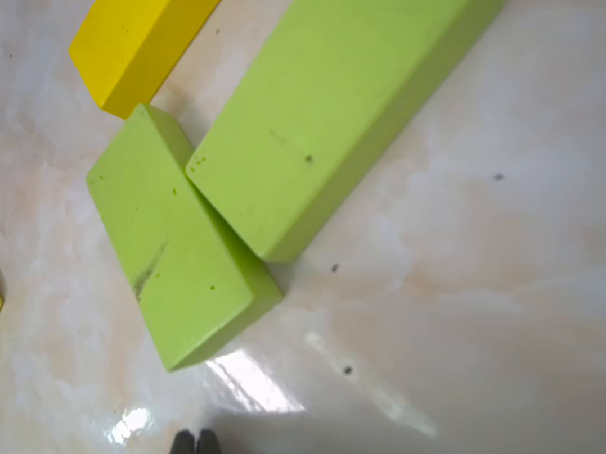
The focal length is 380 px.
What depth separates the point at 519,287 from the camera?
76mm

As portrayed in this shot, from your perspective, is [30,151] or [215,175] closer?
[215,175]

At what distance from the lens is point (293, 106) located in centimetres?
7.9

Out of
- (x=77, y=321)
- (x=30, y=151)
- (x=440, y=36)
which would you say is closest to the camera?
(x=440, y=36)

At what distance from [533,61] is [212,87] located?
0.228ft

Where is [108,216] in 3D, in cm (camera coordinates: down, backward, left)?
(-0.3, -9.5, 5.3)

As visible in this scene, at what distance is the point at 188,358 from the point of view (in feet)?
0.27

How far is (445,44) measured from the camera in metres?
0.07

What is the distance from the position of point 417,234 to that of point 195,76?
0.07 metres

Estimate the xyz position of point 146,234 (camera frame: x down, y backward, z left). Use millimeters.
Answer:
(2, -89, 40)

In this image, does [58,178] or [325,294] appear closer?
[325,294]

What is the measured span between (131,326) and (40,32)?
13.1cm

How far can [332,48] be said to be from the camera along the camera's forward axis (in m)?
0.08

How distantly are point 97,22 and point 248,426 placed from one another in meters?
0.12

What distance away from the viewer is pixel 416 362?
8.0 cm

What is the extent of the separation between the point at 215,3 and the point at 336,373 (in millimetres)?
96

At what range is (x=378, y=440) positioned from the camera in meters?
0.08

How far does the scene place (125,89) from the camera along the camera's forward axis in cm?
10.4

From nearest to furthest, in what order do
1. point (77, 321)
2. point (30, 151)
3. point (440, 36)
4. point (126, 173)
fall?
point (440, 36), point (126, 173), point (77, 321), point (30, 151)

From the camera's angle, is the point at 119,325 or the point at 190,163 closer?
the point at 190,163

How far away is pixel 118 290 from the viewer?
4.37 inches

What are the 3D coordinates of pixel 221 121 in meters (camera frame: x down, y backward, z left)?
(-0.022, -0.085, 0.019)

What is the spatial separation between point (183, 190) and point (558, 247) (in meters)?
0.07
